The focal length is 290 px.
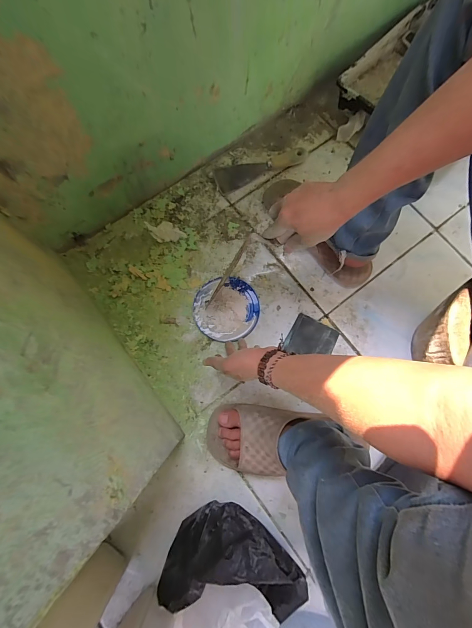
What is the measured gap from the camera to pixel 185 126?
20.43 inches

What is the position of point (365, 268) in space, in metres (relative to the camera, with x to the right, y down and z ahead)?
(0.251, -0.089, 0.565)

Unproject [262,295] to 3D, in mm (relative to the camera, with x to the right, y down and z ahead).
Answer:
(51, -36, 566)

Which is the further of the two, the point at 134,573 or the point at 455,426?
the point at 134,573

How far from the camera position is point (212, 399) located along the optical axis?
52.2 centimetres

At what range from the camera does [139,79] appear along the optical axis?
0.406 meters

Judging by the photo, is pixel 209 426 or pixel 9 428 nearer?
pixel 9 428

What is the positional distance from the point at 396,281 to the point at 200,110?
1.592 feet

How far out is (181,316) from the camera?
55.5cm

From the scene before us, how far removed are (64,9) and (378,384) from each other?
19.30 inches

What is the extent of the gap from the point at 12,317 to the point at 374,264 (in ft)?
1.947

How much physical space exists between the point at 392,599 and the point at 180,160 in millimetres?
651

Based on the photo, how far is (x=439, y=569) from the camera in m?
0.160

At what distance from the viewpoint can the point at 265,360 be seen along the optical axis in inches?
15.42

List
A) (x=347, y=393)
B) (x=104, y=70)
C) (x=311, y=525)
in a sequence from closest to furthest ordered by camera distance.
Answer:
(x=347, y=393) < (x=311, y=525) < (x=104, y=70)

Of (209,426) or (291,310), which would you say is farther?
(291,310)

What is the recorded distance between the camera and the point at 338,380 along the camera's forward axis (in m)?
0.278

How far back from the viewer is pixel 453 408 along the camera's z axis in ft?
0.636

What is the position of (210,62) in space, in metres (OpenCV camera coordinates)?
(-0.040, -0.399, 0.459)

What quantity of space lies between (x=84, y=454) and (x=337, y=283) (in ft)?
1.643

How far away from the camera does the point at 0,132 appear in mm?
356

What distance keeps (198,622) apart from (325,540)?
25.8 centimetres

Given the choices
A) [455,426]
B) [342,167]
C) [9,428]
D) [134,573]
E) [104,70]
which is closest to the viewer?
[9,428]
